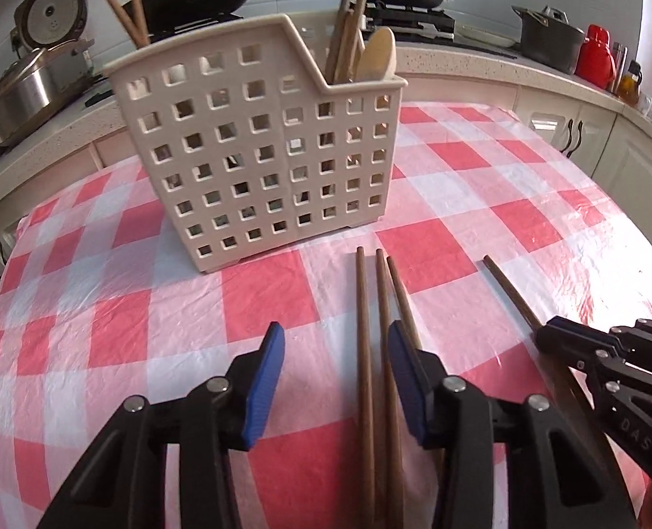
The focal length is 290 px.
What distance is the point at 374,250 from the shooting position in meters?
0.201

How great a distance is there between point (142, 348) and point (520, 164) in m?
0.410

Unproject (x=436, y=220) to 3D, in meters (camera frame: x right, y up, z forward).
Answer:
(0.087, 0.035, 0.218)

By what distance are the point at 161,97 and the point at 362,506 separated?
20.6 cm

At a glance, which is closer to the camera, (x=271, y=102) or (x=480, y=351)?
(x=271, y=102)

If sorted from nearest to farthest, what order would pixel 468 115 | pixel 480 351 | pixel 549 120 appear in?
pixel 480 351, pixel 468 115, pixel 549 120

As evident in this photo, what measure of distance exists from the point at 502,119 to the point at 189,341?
512mm

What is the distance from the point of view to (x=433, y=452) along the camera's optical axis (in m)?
0.116

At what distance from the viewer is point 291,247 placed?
8.08 inches

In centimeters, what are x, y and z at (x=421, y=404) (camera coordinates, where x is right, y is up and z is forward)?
(2.7, -4.0, 7.2)

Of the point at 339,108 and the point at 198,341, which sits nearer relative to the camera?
the point at 339,108

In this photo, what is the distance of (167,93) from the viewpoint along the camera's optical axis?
3.89 inches

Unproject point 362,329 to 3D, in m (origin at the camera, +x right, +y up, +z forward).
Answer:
(0.020, -0.036, 0.160)

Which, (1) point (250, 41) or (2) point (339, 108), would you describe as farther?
(2) point (339, 108)

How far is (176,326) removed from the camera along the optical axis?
6.60 inches

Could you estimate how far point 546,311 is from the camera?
15.9cm

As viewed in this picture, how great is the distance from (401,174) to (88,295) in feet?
0.989

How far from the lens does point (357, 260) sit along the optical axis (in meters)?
0.191

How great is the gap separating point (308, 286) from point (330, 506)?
0.426ft

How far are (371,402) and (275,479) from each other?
63 millimetres

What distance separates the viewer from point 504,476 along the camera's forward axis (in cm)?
10.0

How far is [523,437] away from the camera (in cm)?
5.6

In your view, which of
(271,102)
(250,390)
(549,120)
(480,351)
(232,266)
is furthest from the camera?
(549,120)
